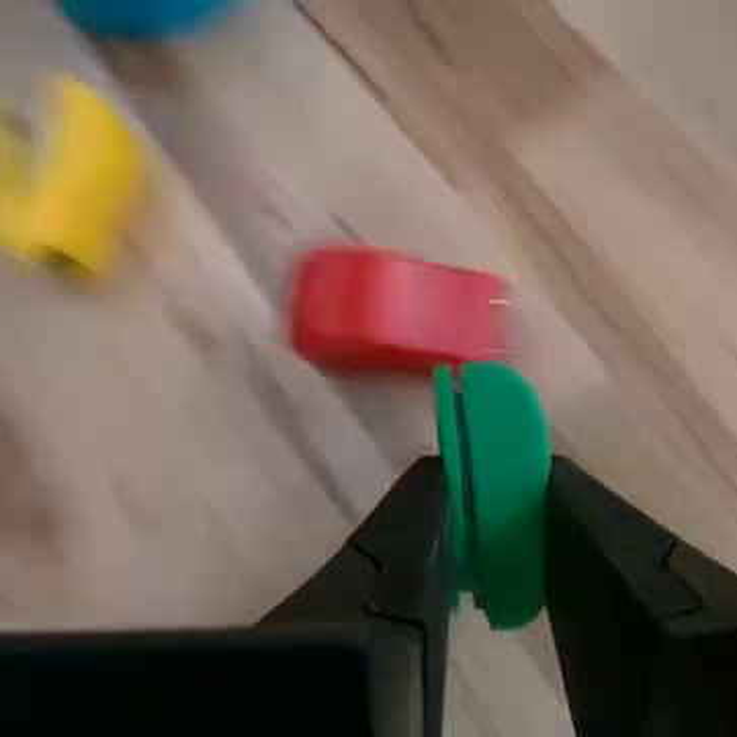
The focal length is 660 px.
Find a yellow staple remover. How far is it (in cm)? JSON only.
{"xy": [66, 175], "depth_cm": 13.1}
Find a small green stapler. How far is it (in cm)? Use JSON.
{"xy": [490, 492], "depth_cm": 9.5}
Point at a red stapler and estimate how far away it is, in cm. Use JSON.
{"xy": [385, 310], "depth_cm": 11.3}
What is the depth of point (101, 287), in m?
0.143
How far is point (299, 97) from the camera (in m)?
0.148
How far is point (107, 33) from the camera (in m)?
0.155
